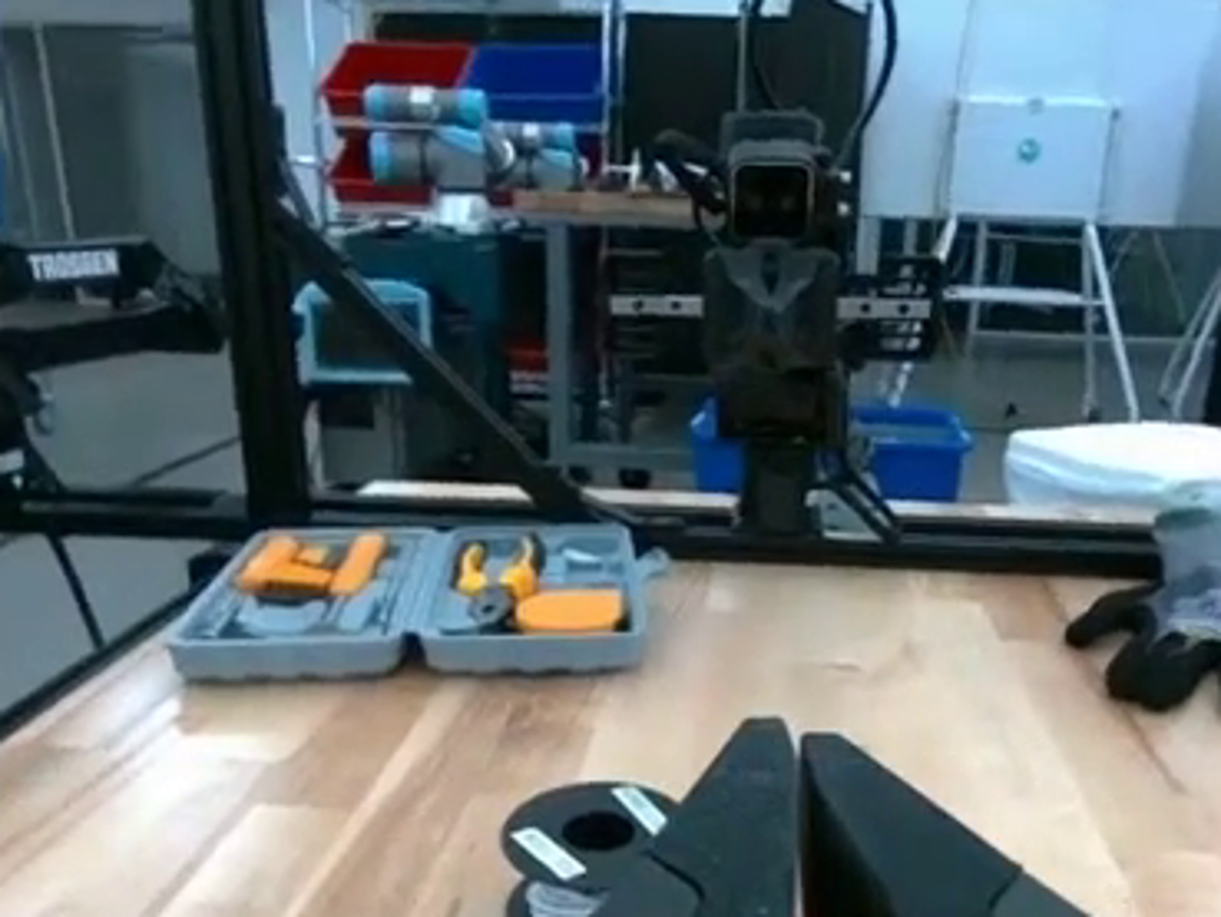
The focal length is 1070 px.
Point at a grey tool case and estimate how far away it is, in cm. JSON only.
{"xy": [246, 637], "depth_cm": 56.8}
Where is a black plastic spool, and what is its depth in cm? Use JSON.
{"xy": [584, 819], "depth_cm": 38.3}
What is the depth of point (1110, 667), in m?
0.571
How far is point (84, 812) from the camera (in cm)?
43.7
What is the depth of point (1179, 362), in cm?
467.3
